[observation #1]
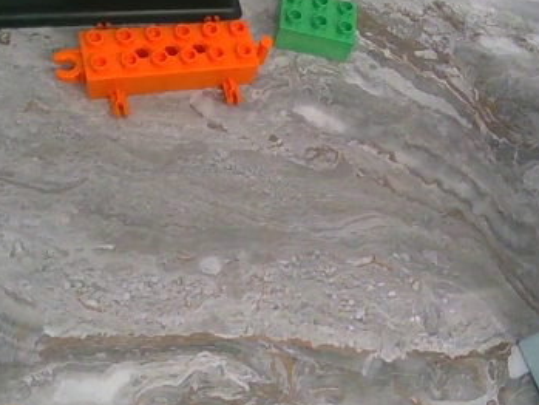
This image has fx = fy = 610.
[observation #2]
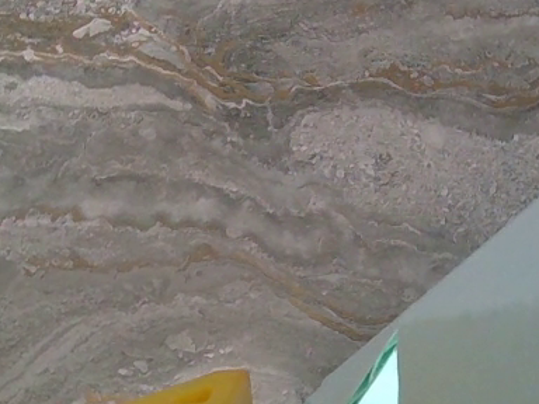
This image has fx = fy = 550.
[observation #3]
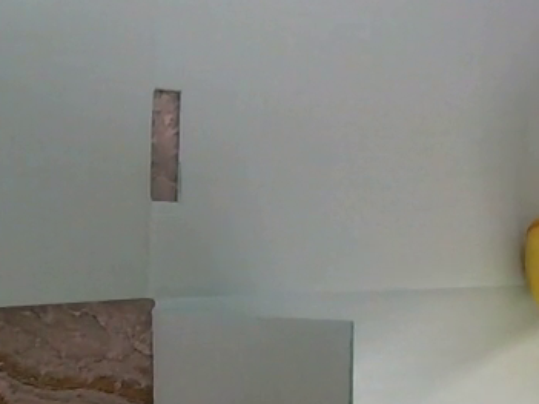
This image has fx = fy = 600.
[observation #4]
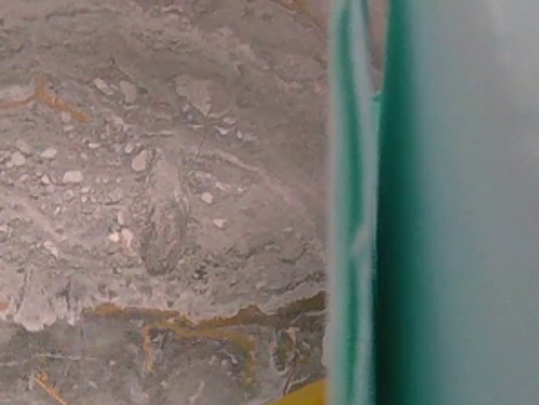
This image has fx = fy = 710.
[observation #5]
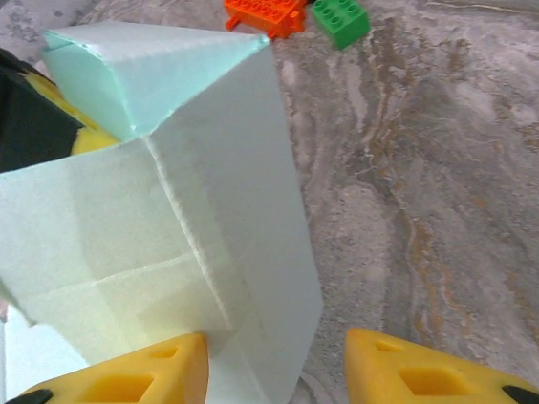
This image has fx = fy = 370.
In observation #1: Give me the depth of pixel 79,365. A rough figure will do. 11 inches
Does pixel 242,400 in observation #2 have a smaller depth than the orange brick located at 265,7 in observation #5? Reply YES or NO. YES
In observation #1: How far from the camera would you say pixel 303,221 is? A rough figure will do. 13 inches
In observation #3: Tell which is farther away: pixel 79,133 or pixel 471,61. pixel 471,61
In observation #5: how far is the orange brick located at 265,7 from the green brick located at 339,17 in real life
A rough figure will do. 4 inches
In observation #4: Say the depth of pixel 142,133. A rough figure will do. 7 inches
